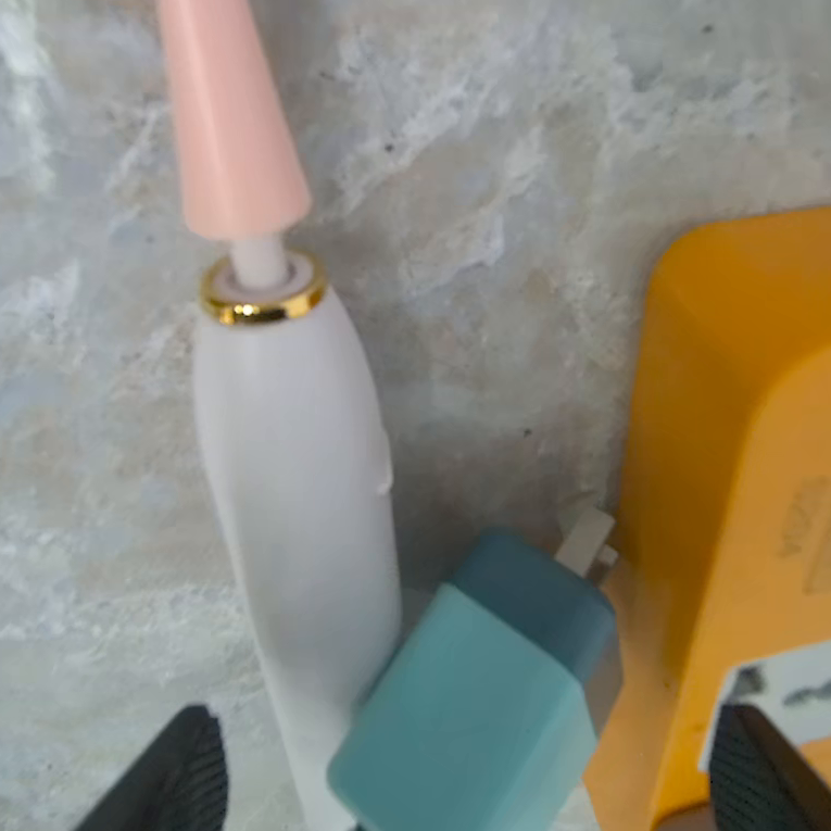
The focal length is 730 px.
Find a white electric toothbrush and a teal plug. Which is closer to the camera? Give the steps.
White electric toothbrush: at (280, 374), depth: about 8.3 cm
Teal plug: at (454, 772), depth: about 10.3 cm
Comparison: 8.3 < 10.3
Closer to the camera: white electric toothbrush
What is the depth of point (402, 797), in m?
0.103
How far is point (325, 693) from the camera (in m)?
0.108
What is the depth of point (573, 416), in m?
0.126
